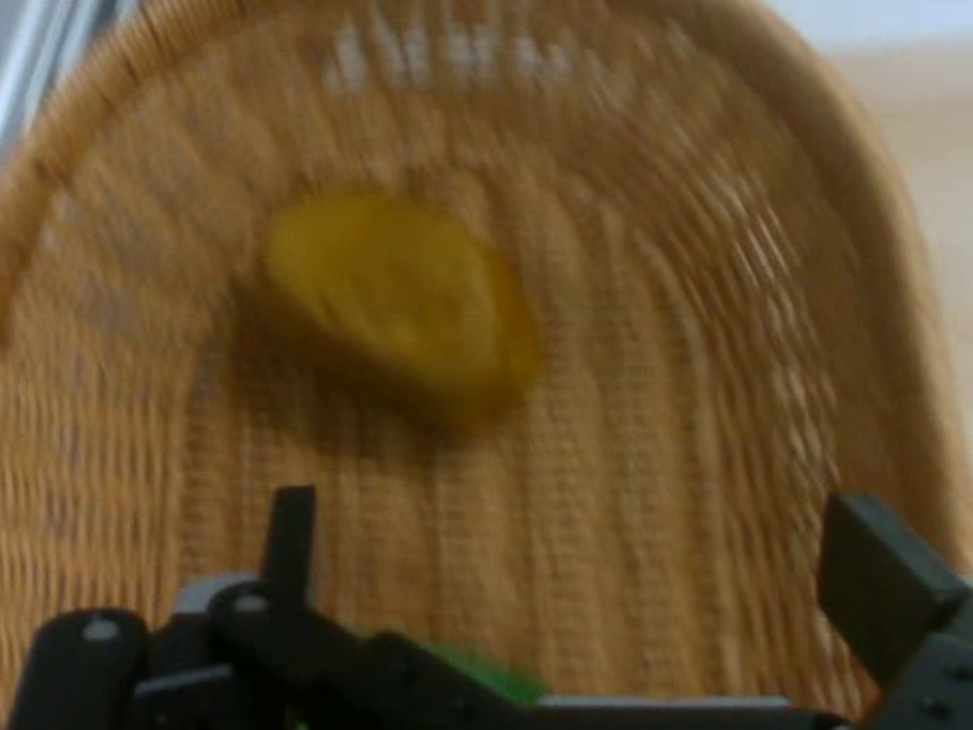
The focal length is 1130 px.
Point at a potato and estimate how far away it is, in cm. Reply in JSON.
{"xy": [384, 291], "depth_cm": 31.1}
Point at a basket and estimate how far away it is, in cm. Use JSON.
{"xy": [530, 70], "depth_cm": 35.8}
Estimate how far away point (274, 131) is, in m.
0.374
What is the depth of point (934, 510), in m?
0.263
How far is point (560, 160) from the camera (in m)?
0.366
